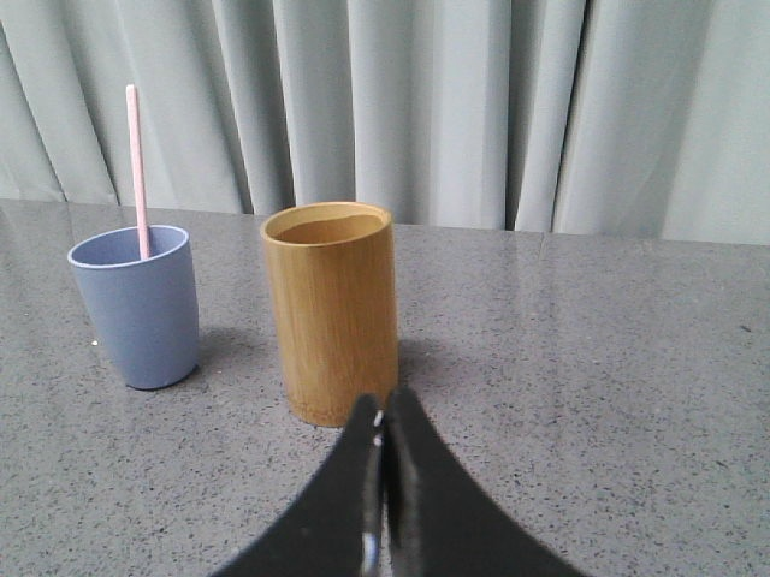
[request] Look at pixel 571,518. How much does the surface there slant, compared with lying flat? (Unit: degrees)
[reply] 0
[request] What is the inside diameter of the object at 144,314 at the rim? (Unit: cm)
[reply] 7.4
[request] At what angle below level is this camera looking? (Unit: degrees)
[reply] 26
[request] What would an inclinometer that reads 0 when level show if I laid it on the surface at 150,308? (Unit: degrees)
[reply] 82
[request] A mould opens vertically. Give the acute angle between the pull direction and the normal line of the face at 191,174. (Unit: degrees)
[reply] 87
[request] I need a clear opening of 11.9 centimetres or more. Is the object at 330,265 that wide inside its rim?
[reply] no
